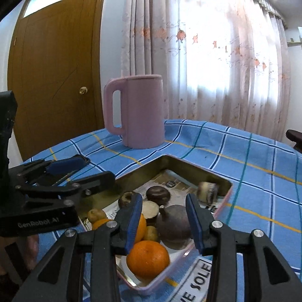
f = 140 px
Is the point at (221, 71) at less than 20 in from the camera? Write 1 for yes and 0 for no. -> 0
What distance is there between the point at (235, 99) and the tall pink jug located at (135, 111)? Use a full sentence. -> From the point at (235, 99) to the tall pink jug located at (135, 111) it is 46.5 in.
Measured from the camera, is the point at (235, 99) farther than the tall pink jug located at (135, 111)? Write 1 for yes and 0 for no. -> 1
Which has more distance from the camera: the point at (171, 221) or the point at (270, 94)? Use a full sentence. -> Of the point at (270, 94) and the point at (171, 221), the one sitting further away is the point at (270, 94).
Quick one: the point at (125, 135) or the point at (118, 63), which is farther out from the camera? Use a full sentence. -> Between the point at (118, 63) and the point at (125, 135), the more distant from the lens is the point at (118, 63).
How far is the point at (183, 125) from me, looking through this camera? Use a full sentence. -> The point at (183, 125) has a depth from the camera of 18.3 in.
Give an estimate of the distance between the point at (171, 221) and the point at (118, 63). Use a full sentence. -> distance from the point at (171, 221) to the point at (118, 63) is roughly 38.3 in
